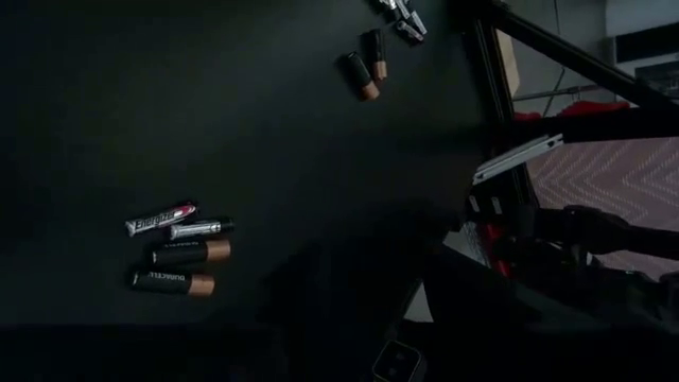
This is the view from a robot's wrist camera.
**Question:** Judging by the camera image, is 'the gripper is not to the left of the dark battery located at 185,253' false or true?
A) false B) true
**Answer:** B)

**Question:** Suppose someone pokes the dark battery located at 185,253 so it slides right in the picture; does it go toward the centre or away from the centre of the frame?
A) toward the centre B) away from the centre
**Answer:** A)

